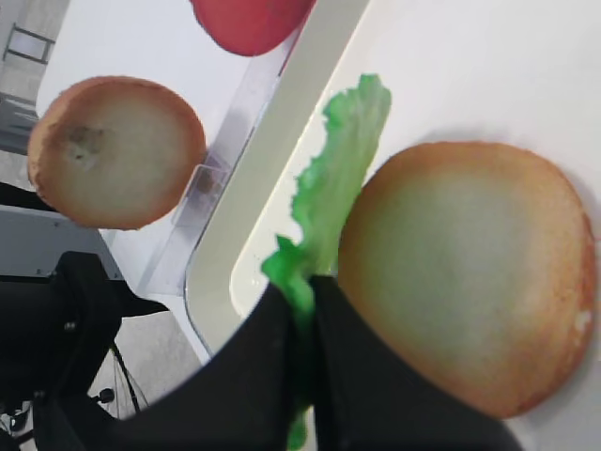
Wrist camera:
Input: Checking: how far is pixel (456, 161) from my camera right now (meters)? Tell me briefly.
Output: The depth of pixel (456, 161) is 0.168 m.
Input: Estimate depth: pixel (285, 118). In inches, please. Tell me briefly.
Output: From where the picture was taken, pixel (285, 118) is about 9.3 in away.
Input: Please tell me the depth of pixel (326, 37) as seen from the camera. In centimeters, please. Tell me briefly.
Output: The z-distance from the camera to pixel (326, 37) is 22.7 cm.
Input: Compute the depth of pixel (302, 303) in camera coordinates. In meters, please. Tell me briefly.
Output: The depth of pixel (302, 303) is 0.103 m.
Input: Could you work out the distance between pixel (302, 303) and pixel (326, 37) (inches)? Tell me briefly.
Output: The real-world distance between pixel (302, 303) and pixel (326, 37) is approximately 6.4 in.
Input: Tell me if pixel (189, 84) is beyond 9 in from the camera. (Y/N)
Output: Y
